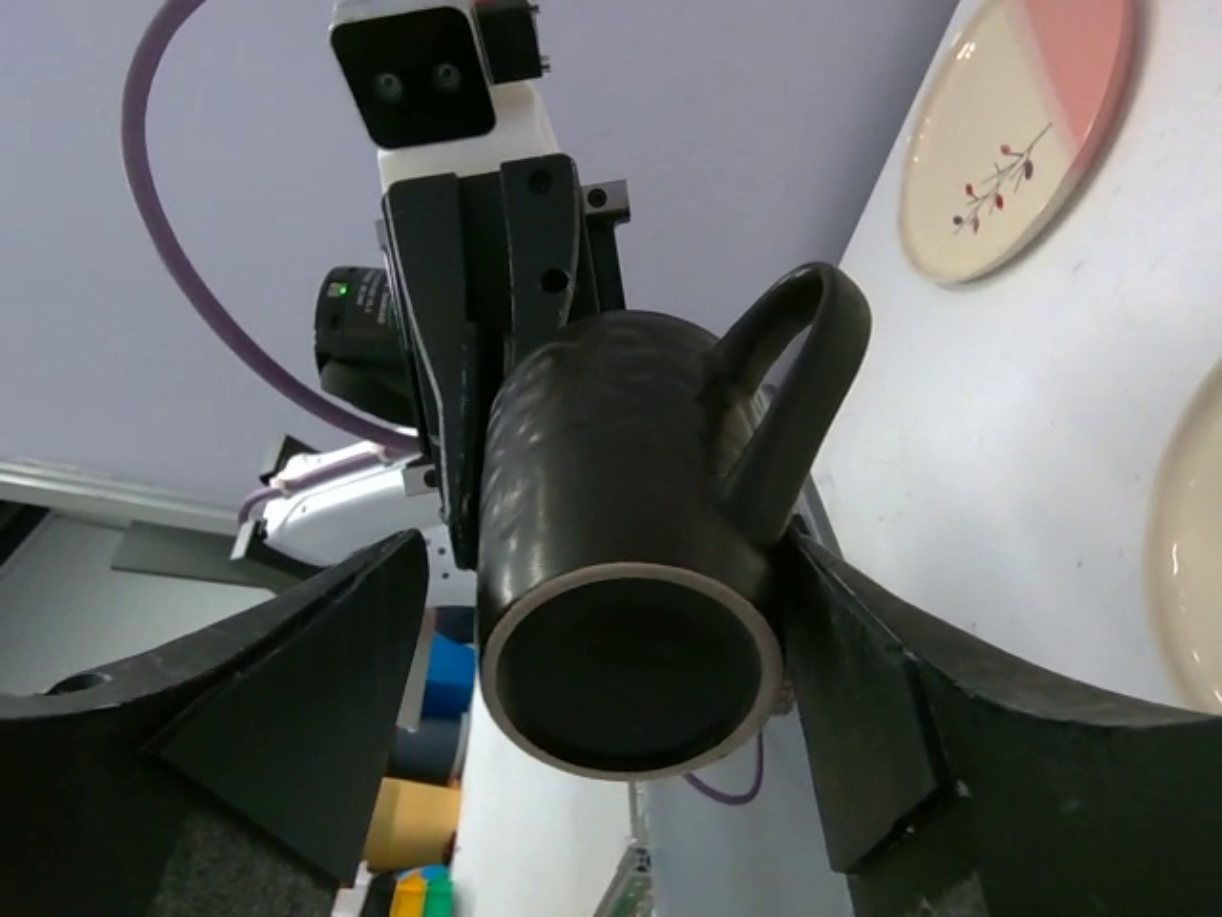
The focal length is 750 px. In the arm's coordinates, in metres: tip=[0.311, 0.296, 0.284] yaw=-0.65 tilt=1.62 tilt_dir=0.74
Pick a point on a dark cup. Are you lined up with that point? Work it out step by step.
Dark cup: at (642, 488)
Spot straight below the gripper: (599, 547)
Error right in the image ~ 0.027 m
Error up in the image ~ -0.012 m, ignoring height (the point only appears above the landing spot because of the viewpoint)
Image right, in the arm's axes = (cos(yaw), sin(yaw)) = (cos(-0.65), sin(-0.65)) = (0.796, -0.605)
Image up, in the arm's axes = (-sin(yaw), cos(yaw)) = (0.605, 0.796)
Move = error right * image right + error up * image up = 0.027 * (0.796, -0.605) + (-0.012) * (0.605, 0.796) = (0.014, -0.026) m
New position = tip + move = (0.311, 0.296) + (0.014, -0.026) = (0.325, 0.270) m
Length of the move = sqrt(0.014**2 + (-0.026)**2) = 0.030 m
Lined up (within 0.02 m)? 0.030 >= 0.02, so no
